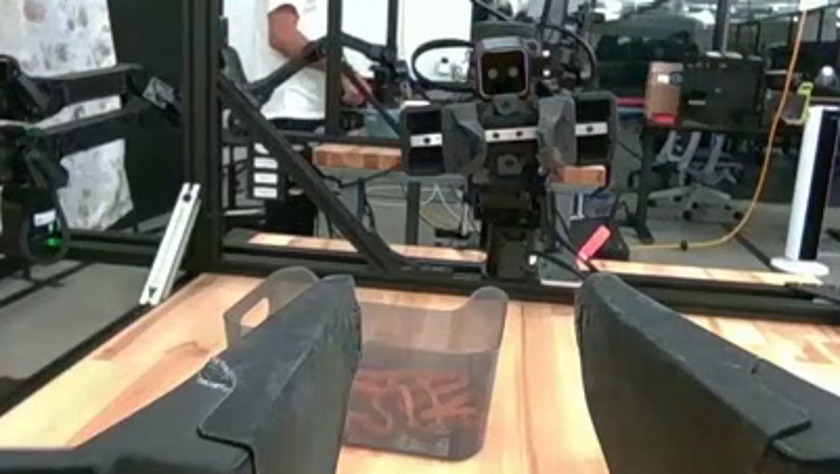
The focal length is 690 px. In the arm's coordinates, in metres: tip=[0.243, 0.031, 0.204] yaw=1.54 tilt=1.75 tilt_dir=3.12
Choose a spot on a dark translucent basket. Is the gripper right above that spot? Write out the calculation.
Dark translucent basket: pixel (420, 407)
Spot straight below the gripper: below the image
Gap right in the image: about 0.003 m
Gap up in the image: about 0.310 m
Image right, in the arm's axes = (cos(yaw), sin(yaw)) = (cos(1.54), sin(1.54)) = (0.031, 1.000)
Image up, in the arm's axes = (-sin(yaw), cos(yaw)) = (-1.000, 0.031)
Move = gap right * image right + gap up * image up = 0.003 * (0.031, 1.000) + 0.310 * (-1.000, 0.031) = (-0.310, 0.013) m
Target = tip + move = (0.243, 0.031) + (-0.310, 0.013) = (-0.067, 0.044) m
Length of the move = sqrt((-0.310)^2 + 0.013^2) = 0.310 m
Lined up (within 0.02 m)? 0.310 >= 0.02, so no
